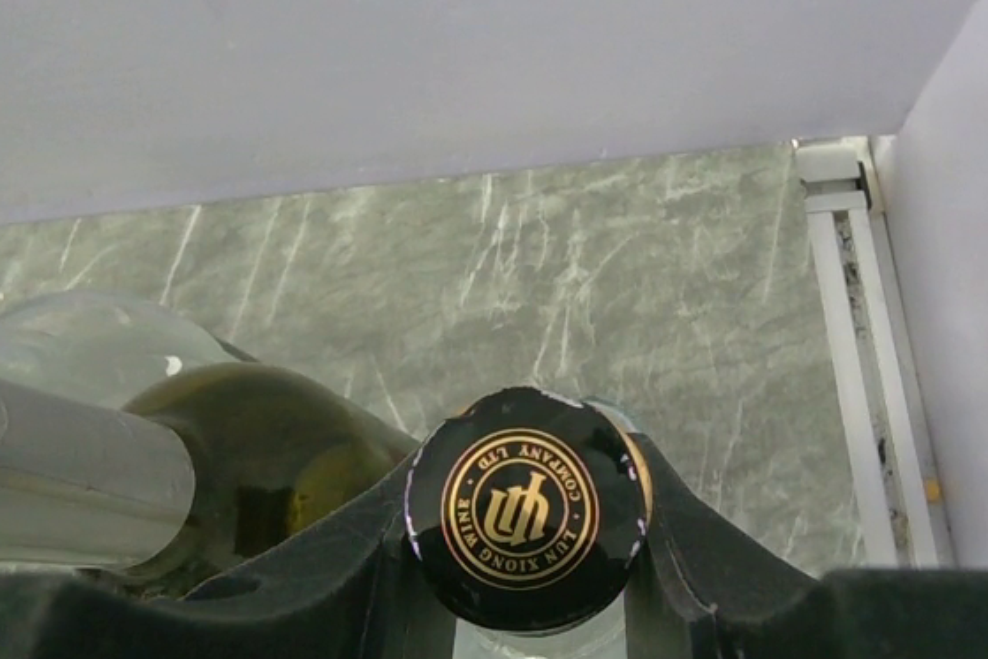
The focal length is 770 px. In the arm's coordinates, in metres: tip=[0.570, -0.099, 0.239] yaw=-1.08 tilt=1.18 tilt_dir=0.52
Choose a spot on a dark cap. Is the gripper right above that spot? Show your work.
Dark cap: at (525, 492)
Spot straight below the gripper: (544, 442)
Offset right in the image ≈ 0.003 m
Offset up in the image ≈ -0.015 m
Image right, in the arm's axes = (cos(yaw), sin(yaw)) = (cos(-1.08), sin(-1.08)) = (0.471, -0.882)
Image up, in the arm's axes = (-sin(yaw), cos(yaw)) = (0.882, 0.471)
Move = offset right × image right + offset up × image up = 0.003 × (0.471, -0.882) + (-0.015) × (0.882, 0.471) = (-0.012, -0.010) m
New position = tip + move = (0.570, -0.099) + (-0.012, -0.010) = (0.558, -0.109) m
Length of the move = √((-0.012)² + (-0.010)²) = 0.016 m
Lined up (within 0.02 m)? 0.016 < 0.02, so yes
